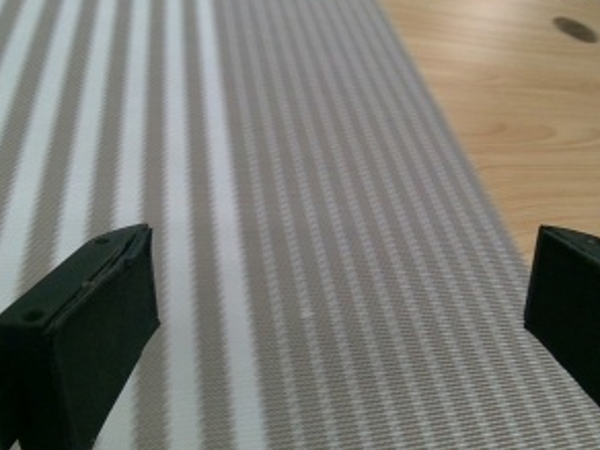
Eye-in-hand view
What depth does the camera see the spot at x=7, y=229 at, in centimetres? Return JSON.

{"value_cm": 19.0}

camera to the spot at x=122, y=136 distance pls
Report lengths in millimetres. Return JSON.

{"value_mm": 235}

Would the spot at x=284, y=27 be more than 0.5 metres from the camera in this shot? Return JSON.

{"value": false}

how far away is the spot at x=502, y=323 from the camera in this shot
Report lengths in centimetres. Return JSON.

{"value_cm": 21.2}

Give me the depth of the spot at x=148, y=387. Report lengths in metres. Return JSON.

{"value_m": 0.164}

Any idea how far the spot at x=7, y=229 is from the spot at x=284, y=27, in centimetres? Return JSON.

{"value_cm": 23.8}

